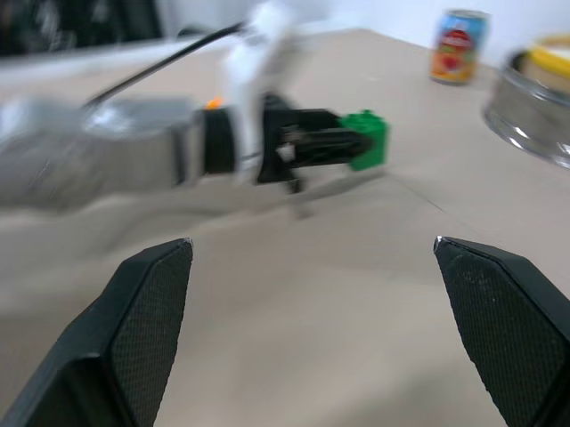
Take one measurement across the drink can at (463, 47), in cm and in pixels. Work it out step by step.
Actual size ≈ 6.1 cm
Edges: (437, 40), (479, 52)
Size in pixels = √((479 - 437)² + (52 - 40)²) = 44 px
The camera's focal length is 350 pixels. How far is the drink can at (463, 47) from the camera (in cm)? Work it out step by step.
Distance = focal length · actual size / size in pixels = 350 · 6.1 / 44 = 48.5 cm
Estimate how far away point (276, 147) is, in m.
0.245
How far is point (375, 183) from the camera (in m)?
0.322
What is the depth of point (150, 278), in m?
0.072
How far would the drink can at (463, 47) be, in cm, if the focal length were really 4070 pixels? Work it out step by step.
Distance = focal length · actual size / size in pixels = 4070 · 6.1 / 44 = 564.2 cm
